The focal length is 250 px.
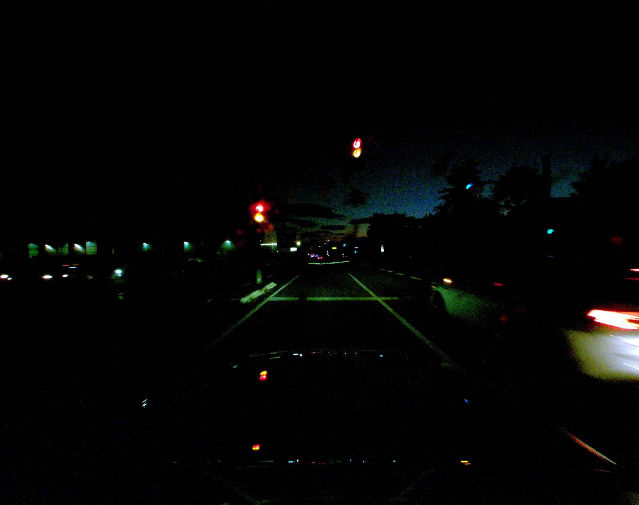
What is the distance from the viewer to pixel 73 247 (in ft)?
260

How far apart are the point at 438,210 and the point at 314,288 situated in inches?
1172

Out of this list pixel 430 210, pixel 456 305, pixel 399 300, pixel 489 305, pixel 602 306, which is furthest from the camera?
pixel 430 210

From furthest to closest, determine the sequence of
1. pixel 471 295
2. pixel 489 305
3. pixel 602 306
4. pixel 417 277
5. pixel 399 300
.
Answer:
pixel 417 277 → pixel 399 300 → pixel 471 295 → pixel 489 305 → pixel 602 306

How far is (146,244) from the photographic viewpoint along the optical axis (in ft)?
225

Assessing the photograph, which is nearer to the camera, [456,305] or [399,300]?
[456,305]

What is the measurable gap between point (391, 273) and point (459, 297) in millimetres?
13955

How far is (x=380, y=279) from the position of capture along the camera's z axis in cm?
1409

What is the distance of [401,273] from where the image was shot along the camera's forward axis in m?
18.3

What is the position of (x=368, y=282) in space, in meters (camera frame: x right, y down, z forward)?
(2.49, 1.53, 12.74)

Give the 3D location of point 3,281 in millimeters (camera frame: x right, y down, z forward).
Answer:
(-28406, 2562, 23021)

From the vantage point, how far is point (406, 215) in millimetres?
64956

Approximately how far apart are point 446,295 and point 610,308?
2785 millimetres

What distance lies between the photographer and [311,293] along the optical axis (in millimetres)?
9551

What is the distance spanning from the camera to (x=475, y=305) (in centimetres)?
418

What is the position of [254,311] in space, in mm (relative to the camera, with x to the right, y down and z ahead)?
(-1685, 1521, 6602)

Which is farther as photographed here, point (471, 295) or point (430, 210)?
point (430, 210)

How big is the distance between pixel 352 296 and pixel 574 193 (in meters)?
21.0

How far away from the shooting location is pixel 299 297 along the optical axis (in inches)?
341

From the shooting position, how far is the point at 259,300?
820 centimetres

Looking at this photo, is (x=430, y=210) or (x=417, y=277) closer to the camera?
(x=417, y=277)

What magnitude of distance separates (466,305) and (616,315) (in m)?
2.12

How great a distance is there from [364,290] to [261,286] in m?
4.24
